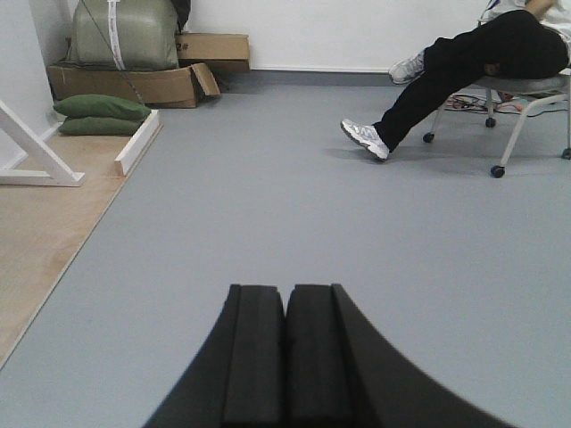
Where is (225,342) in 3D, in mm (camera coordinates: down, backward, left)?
(36, -113, 15)

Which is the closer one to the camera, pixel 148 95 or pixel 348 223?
pixel 348 223

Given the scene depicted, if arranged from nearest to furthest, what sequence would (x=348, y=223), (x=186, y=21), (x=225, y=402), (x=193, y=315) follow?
1. (x=225, y=402)
2. (x=193, y=315)
3. (x=348, y=223)
4. (x=186, y=21)

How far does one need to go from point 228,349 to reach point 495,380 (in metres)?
1.278

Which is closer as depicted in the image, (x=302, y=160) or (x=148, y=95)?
(x=302, y=160)

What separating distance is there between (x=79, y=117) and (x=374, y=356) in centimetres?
260.6

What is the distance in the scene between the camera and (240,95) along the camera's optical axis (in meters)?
3.104

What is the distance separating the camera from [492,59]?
1.944 meters

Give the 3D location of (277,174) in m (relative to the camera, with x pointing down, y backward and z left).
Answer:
(-0.128, -2.124, 0.035)

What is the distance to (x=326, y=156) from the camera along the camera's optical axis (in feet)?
7.569

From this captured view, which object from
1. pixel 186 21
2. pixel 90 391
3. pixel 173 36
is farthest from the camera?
pixel 186 21

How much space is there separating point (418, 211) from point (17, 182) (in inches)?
68.47

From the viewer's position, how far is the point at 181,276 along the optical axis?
1.486m

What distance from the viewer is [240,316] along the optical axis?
121mm

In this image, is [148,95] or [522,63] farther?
[148,95]

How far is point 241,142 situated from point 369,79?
4.495 feet

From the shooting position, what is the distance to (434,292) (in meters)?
1.446

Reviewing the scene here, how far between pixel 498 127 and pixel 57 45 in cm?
285.6

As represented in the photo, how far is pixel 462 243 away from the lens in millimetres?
1676

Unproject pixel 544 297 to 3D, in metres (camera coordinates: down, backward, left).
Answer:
(0.312, -1.441, -0.841)

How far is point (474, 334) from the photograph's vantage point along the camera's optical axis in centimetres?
129.9

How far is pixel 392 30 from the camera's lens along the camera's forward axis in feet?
10.231

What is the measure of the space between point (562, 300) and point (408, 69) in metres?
1.246
